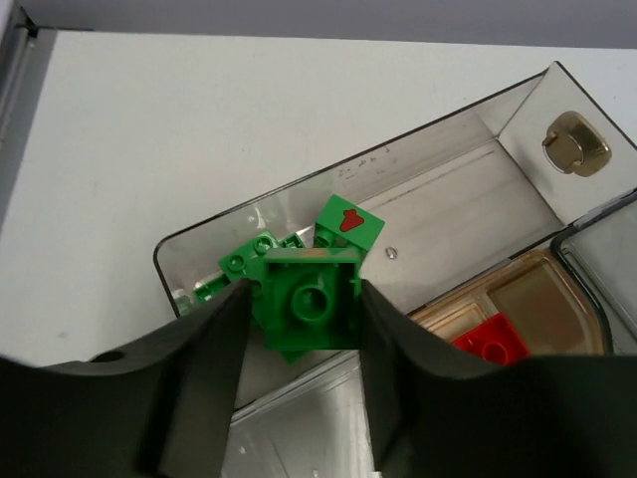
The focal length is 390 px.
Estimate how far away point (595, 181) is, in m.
0.22
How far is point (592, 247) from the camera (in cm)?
22.8
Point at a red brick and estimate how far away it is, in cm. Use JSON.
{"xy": [493, 344], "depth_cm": 19.3}
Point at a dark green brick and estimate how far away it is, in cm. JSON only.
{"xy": [309, 308], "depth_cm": 13.8}
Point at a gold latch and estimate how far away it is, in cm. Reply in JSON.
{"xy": [569, 144], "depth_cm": 21.9}
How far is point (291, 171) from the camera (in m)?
0.25
